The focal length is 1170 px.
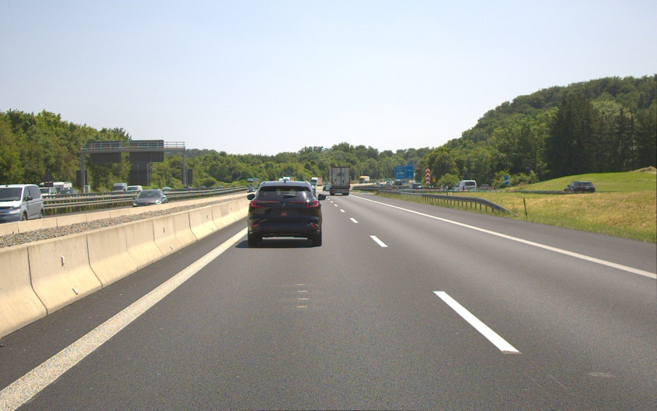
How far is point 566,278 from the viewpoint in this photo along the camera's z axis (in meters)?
18.8

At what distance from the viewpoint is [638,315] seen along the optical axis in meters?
13.5

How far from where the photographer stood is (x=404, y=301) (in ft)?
50.1

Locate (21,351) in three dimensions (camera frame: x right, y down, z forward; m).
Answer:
(-2.74, 1.34, 10.55)

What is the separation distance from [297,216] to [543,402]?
18.6 meters

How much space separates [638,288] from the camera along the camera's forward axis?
1713 cm

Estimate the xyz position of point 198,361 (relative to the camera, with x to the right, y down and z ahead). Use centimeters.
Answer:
(-110, 137, 1009)

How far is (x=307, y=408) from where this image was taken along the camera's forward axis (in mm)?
7946

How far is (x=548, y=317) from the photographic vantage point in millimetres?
13417

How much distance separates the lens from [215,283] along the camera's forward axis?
1779 centimetres

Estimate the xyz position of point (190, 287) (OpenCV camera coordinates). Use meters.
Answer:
(-1.98, 1.23, 17.01)

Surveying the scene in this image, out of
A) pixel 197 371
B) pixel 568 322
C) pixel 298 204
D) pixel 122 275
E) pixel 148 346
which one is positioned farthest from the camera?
pixel 298 204

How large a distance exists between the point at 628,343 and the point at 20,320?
19.8ft

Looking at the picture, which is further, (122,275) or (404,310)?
(122,275)

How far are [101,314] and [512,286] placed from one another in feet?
21.7

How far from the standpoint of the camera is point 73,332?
11.9 m

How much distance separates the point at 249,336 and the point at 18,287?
2598 mm

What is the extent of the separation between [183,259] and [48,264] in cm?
934

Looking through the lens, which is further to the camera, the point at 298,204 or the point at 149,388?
the point at 298,204

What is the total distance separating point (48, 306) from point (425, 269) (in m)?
8.83

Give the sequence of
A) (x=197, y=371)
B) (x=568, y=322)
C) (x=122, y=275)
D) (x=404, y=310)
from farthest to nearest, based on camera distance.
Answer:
1. (x=122, y=275)
2. (x=404, y=310)
3. (x=568, y=322)
4. (x=197, y=371)

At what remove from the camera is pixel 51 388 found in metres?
8.65

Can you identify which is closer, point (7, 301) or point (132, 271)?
point (7, 301)
